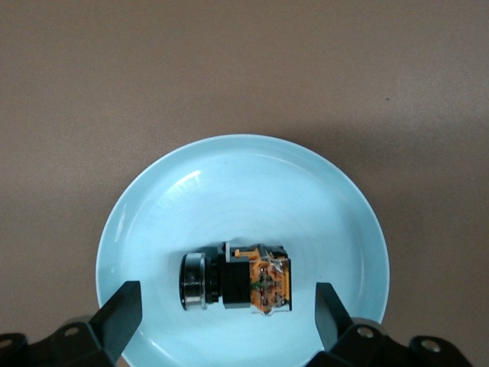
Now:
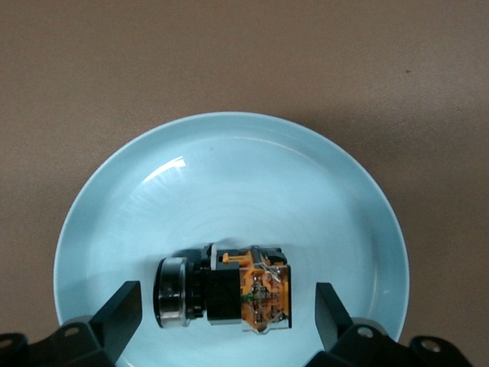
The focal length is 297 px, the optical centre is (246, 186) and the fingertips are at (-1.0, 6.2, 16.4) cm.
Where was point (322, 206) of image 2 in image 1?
[317, 211]
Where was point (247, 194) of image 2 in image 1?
[254, 200]
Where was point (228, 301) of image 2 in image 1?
[239, 288]
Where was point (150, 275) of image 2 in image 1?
[174, 267]
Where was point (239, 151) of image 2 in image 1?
[248, 165]
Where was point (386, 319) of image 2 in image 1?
[371, 307]
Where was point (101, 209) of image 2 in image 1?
[133, 213]
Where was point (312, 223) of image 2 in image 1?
[308, 225]
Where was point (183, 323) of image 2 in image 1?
[203, 306]
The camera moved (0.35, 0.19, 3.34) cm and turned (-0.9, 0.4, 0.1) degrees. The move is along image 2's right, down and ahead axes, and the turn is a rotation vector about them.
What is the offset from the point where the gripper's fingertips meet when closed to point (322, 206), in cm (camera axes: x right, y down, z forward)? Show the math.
In image 1: (317, 211)
Lens distortion: small
With the camera's turn undone = (317, 211) rotated by (0.9, -0.4, -0.1) degrees = (315, 206)
Shift in x = 315 - 322 = -7 px, too small to triangulate
Depth ~ 16.2 cm
Right of the camera = (x - centre x) * depth / focal length = (322 - 246) * 16.2 / 297 = 4.1 cm
Down from the camera = (y - centre y) * depth / focal length = (206 - 186) * 16.2 / 297 = 1.1 cm
From the fingertips = (right, down, depth) - fingertips = (4.1, 1.1, 16.2) - (-1.0, 6.2, 16.4) = (5.1, -5.1, -0.2) cm
Between the fingers? no
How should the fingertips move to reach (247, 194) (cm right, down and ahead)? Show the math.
In image 1: (254, 200)
Lens distortion: small
With the camera's turn undone = (254, 200) rotated by (0.9, -0.4, -0.1) degrees = (252, 195)
Shift in x = 252 - 247 = 5 px, too small to triangulate
Depth ~ 16.2 cm
Right of the camera = (x - centre x) * depth / focal length = (247 - 246) * 16.2 / 297 = 0.1 cm
Down from the camera = (y - centre y) * depth / focal length = (194 - 186) * 16.2 / 297 = 0.4 cm
From the fingertips = (right, down, depth) - fingertips = (0.1, 0.4, 16.2) - (-1.0, 6.2, 16.4) = (1.1, -5.8, -0.2) cm
Between the fingers? no
